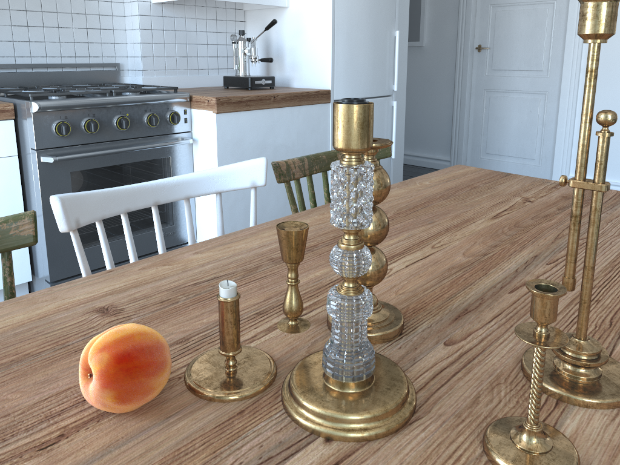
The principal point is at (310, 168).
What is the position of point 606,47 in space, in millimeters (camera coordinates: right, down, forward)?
(2212, -906, 3978)

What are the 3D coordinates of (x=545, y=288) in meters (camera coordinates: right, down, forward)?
(0.20, 0.10, 0.45)

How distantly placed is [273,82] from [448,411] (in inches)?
100

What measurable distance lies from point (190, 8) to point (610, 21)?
2.78 metres

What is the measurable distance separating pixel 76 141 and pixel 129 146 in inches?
9.0

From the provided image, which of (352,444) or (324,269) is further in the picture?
(324,269)

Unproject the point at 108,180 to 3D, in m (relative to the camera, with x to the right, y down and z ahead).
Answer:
(-0.85, 0.05, 2.24)

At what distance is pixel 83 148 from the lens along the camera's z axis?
2145 millimetres

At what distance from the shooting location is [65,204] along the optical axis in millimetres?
847

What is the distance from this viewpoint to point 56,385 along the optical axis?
57cm

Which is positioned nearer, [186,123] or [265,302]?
[265,302]

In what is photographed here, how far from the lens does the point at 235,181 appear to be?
114 centimetres

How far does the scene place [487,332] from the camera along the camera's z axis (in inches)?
26.9

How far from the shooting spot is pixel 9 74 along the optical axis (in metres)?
2.49

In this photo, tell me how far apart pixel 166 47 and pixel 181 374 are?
2.58 metres

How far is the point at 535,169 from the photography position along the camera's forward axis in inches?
178

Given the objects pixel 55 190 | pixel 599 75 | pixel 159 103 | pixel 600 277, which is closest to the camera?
pixel 600 277

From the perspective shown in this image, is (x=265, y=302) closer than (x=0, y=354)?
No

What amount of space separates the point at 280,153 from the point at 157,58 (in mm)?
873

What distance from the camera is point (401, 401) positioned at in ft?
1.70

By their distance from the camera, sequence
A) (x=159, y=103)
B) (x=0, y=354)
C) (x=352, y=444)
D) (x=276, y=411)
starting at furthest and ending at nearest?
(x=159, y=103) → (x=0, y=354) → (x=276, y=411) → (x=352, y=444)

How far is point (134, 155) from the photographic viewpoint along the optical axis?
2.31 metres

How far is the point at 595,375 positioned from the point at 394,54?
291 centimetres
